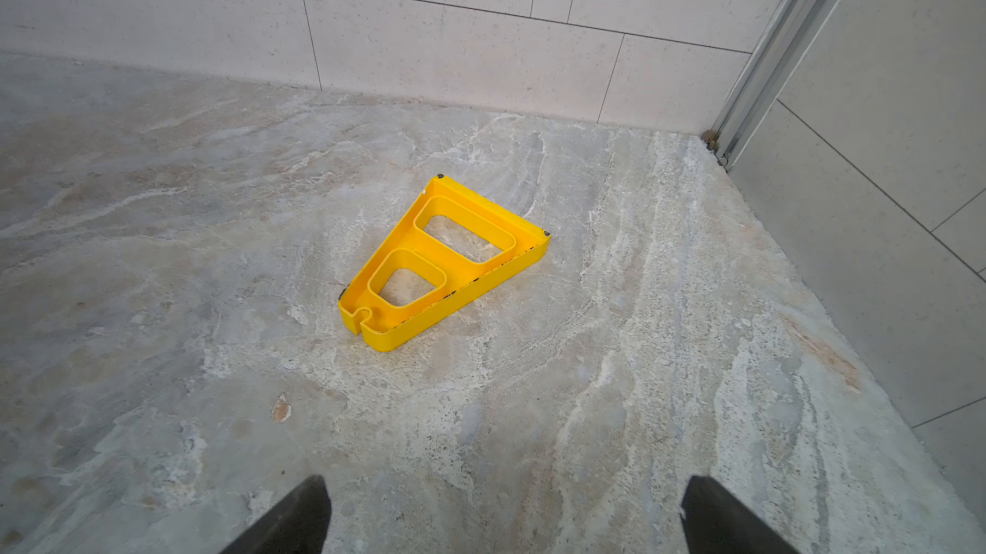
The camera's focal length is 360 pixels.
If I wanted my jaws lined up with the yellow plastic triangle, how far would I slide sideways? Answer in centimetres. -> 3.0 cm to the left
What forward advance puts the fingertips level with the yellow plastic triangle? Answer in centimetres. -> 14.3 cm
